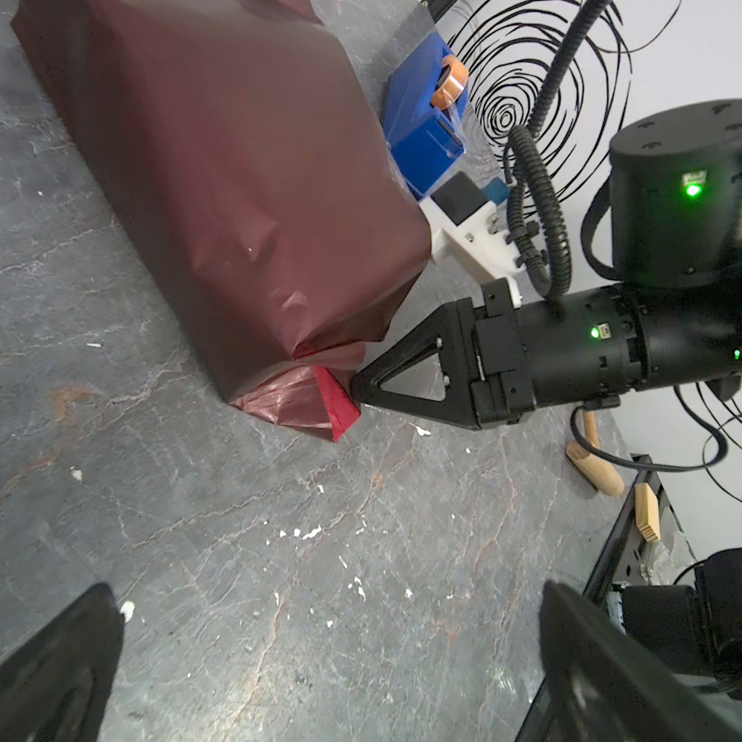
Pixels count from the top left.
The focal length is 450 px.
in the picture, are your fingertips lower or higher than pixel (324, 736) The fingertips are higher in the picture.
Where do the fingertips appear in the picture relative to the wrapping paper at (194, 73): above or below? The fingertips appear below the wrapping paper at (194, 73) in the picture.
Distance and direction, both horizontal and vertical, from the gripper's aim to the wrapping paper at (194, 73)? Shift 5.9 cm to the left and 9.7 cm up.
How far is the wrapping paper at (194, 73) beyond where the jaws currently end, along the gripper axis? Something like 16.0 cm.
